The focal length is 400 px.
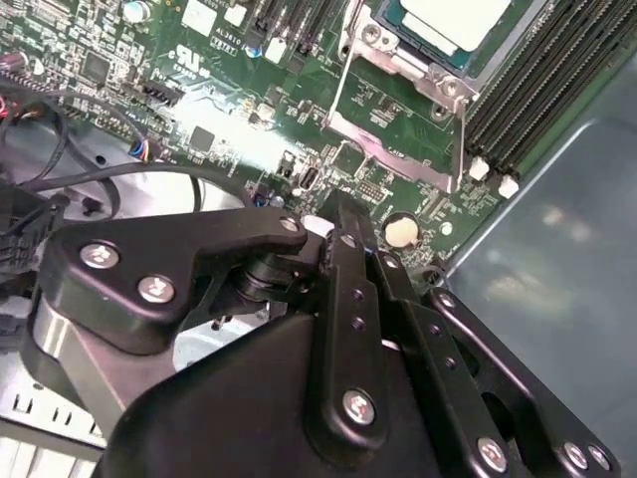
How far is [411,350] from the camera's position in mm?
89

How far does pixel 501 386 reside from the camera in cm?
9.8

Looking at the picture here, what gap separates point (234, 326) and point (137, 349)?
10.4 centimetres

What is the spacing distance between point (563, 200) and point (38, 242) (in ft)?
0.80

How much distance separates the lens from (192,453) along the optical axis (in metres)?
0.05

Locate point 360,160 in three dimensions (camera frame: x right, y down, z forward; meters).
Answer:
(0.024, -0.042, 0.217)

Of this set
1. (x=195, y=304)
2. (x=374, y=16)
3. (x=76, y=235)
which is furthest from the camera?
(x=374, y=16)

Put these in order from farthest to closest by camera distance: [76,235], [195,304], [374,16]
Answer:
[374,16], [195,304], [76,235]

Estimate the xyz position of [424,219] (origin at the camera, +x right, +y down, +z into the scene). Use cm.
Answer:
(6.4, -1.0, 23.5)

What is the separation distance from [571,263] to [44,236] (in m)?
0.23

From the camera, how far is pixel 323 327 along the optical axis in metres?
0.08

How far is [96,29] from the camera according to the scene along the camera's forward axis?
0.604 ft

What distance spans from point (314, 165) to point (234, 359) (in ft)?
0.53

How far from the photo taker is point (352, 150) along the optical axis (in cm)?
21.4

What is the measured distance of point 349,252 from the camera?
11.7cm

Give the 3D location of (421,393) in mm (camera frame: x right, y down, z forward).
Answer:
(21, 32, 80)

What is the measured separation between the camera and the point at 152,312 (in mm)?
65

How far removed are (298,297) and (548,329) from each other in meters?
0.13

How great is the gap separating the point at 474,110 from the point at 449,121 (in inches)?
0.52

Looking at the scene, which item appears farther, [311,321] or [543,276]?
[543,276]

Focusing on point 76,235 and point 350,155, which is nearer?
point 76,235

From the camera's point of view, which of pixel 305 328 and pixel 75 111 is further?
pixel 75 111

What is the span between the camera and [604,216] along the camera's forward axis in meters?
0.17
